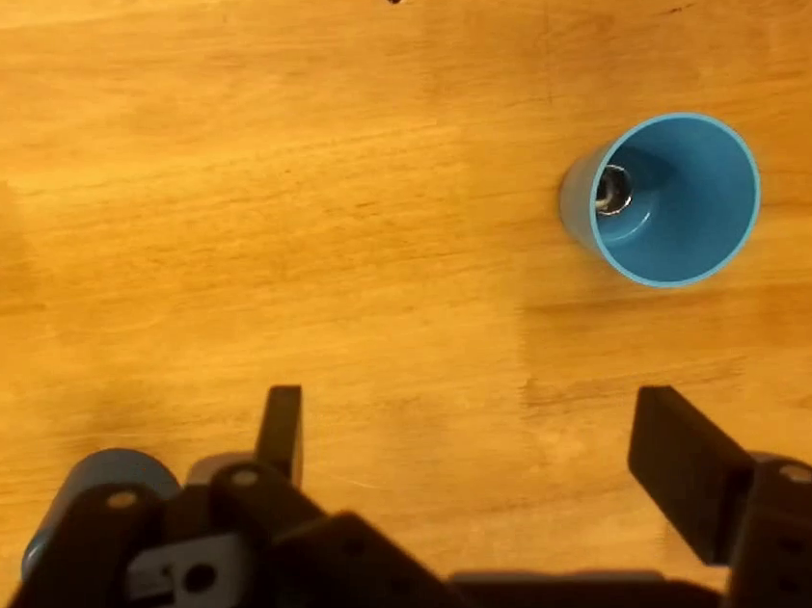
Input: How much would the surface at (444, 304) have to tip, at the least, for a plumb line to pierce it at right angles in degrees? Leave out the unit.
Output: 0
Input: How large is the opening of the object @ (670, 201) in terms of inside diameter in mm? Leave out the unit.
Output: 66
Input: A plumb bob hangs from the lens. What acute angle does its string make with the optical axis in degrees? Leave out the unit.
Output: 10
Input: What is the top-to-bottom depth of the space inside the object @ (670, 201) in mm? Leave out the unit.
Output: 76
